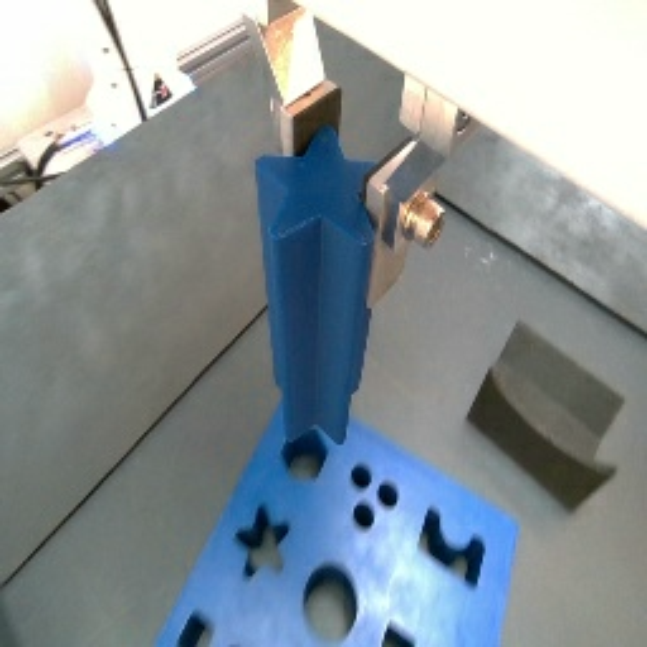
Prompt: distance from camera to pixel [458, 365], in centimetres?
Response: 47.3

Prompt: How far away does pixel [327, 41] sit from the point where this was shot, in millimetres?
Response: 551

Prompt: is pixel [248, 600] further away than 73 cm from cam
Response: No

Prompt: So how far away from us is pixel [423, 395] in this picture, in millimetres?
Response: 454

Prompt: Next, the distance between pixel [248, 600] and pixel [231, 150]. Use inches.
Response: 14.3

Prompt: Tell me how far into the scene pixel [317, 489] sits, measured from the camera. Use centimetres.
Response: 35.3

